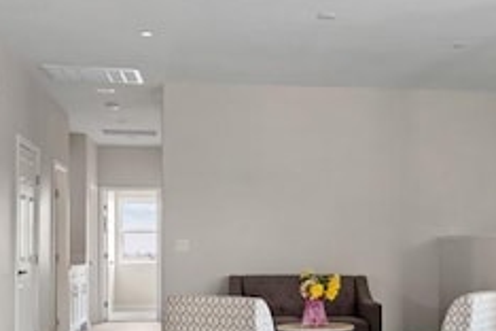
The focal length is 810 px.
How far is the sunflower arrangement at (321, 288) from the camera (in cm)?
595.3
